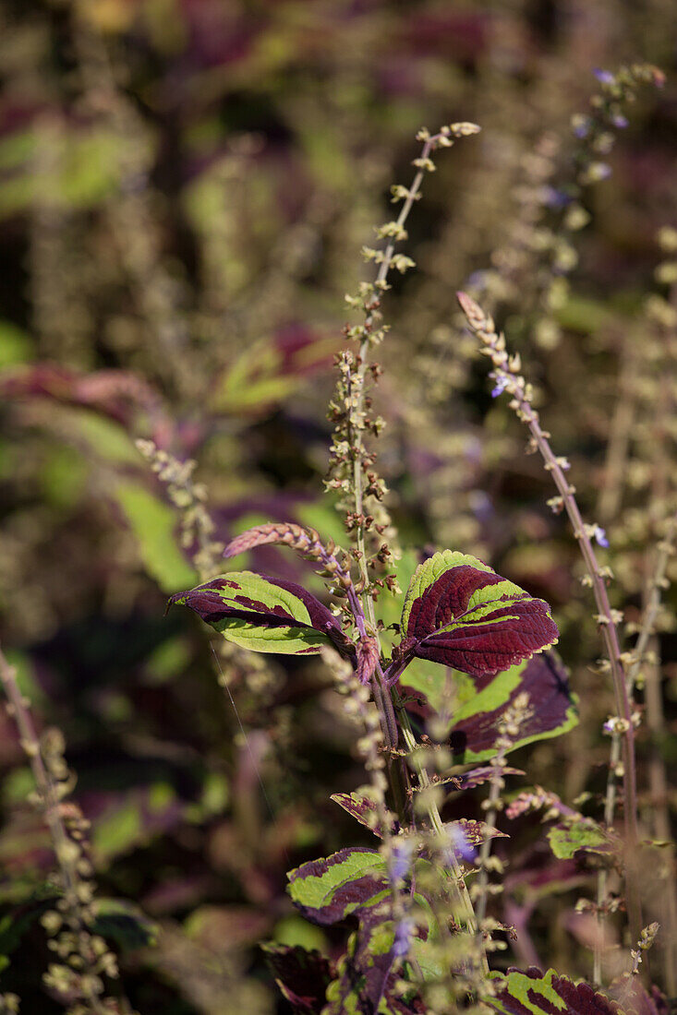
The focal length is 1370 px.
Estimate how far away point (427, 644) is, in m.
0.516
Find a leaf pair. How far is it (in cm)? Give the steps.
Position in the image: (429, 618)
Edges: (170, 600), (554, 625)
Size in the image = sqrt((554 - 170)^2 + (625 - 600)^2) = 385 px
Actual size: about 14.4 cm
Depth = focal length * actual size / size in the image = 1370 * 14.4 / 385 = 51.2 cm
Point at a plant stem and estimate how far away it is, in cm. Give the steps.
Position in the image: (596, 581)
Edges: (468, 297), (636, 937)
Size in the image = sqrt((636 - 468)^2 + (937 - 297)^2) = 662 px
Actual size: about 26.7 cm
Depth = focal length * actual size / size in the image = 1370 * 26.7 / 662 = 55.3 cm
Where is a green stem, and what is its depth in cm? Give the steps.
Position in the image: (440, 829)
Edges: (394, 688), (488, 973)
Size in the image = sqrt((488 - 394)^2 + (973 - 688)^2) = 300 px
Actual size: about 10.9 cm
Depth = focal length * actual size / size in the image = 1370 * 10.9 / 300 = 49.8 cm
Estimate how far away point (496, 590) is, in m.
0.513
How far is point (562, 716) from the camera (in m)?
0.586
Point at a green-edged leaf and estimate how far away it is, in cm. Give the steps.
Position in the image: (265, 614)
Edges: (172, 596), (351, 642)
Size in the image = sqrt((351 - 172)^2 + (642 - 596)^2) = 185 px
Actual size: about 7.0 cm
Depth = focal length * actual size / size in the image = 1370 * 7.0 / 185 = 51.8 cm
